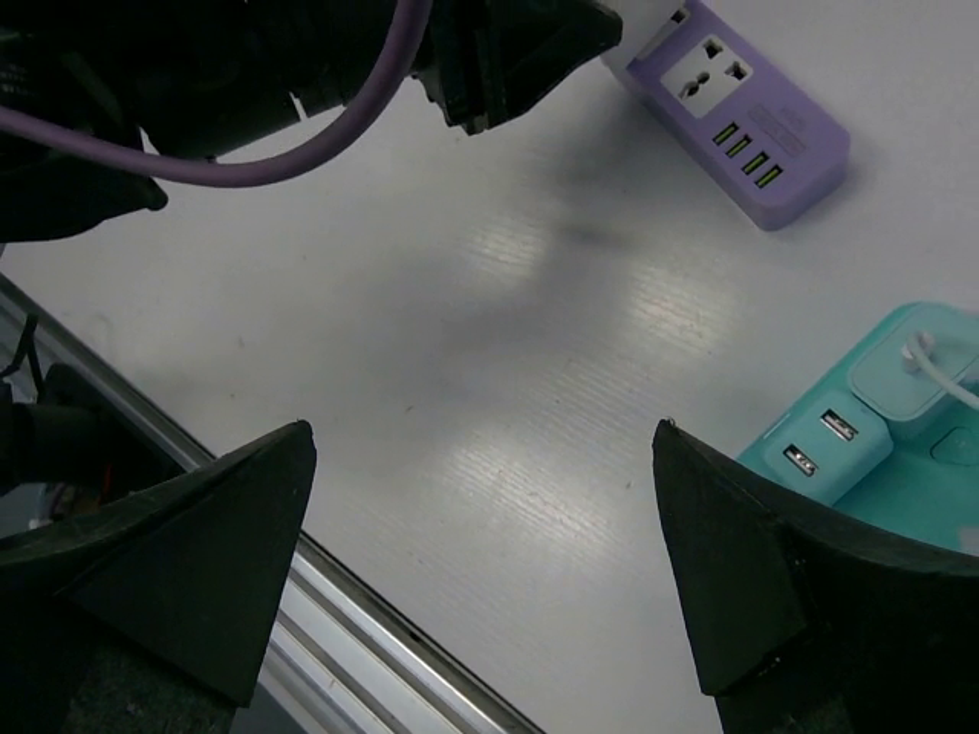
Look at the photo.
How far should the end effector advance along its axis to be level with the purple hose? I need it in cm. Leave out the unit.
9.6
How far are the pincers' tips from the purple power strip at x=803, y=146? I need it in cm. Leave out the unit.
22.6
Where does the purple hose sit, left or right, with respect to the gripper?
left
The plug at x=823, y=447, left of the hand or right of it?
right
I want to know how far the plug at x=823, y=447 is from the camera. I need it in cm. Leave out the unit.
21.1
